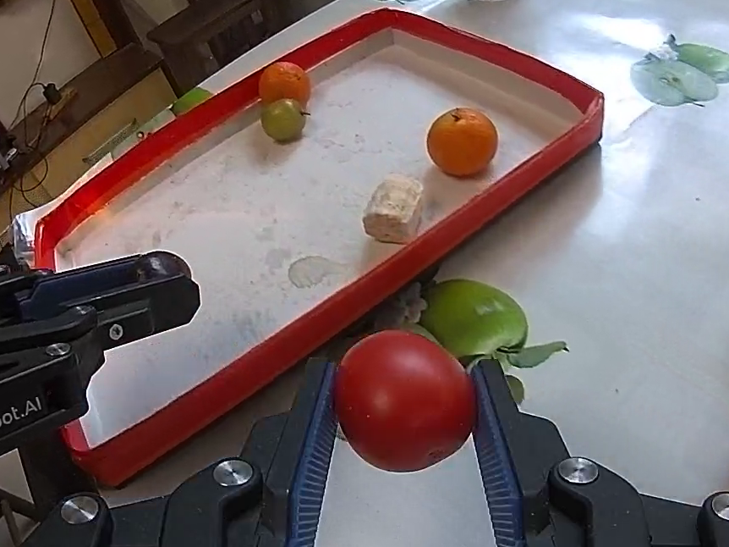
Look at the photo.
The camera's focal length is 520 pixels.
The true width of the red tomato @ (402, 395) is 29 millimetres.
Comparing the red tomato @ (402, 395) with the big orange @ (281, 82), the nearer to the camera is the red tomato.
